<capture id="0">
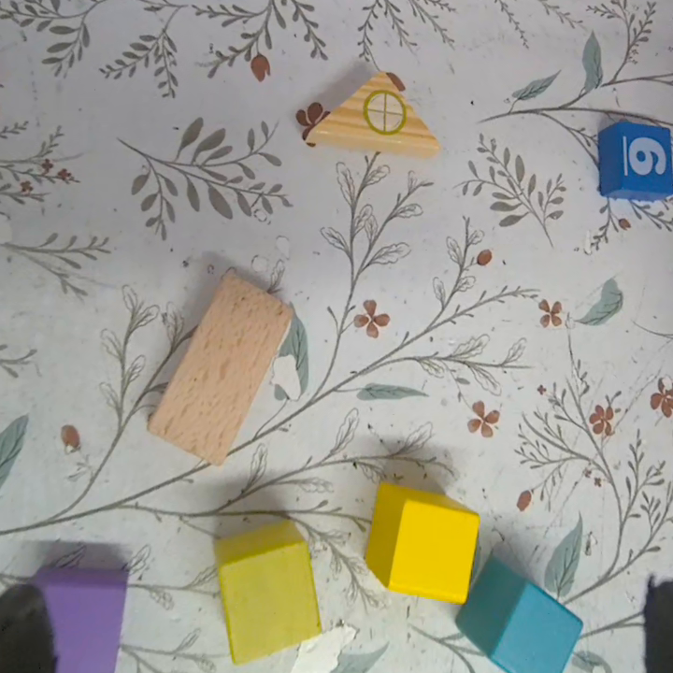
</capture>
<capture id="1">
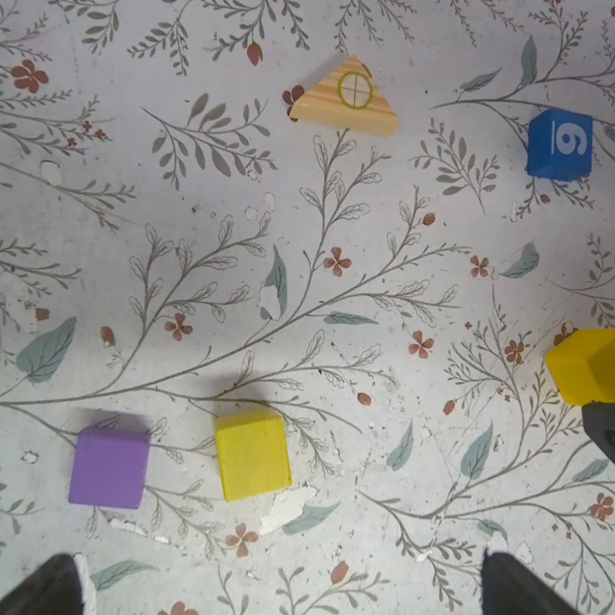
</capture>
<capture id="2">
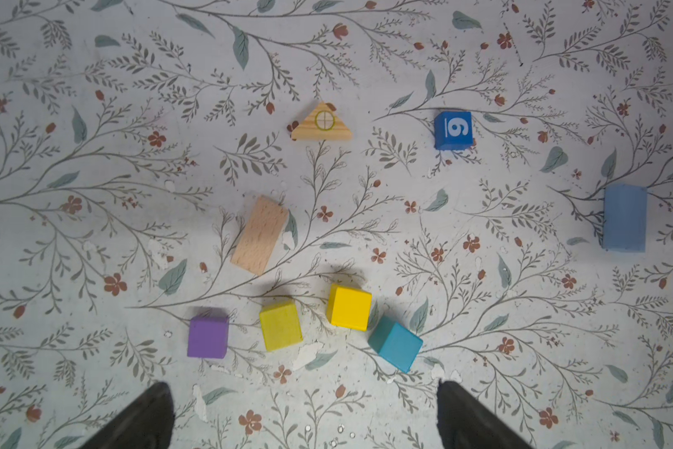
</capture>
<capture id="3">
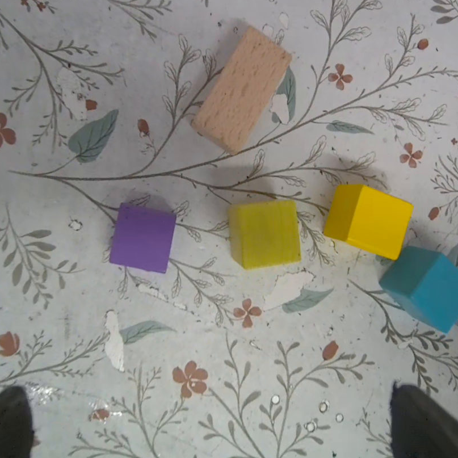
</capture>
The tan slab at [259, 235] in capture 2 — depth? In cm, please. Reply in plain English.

The depth of the tan slab at [259, 235] in capture 2 is 24.6 cm.

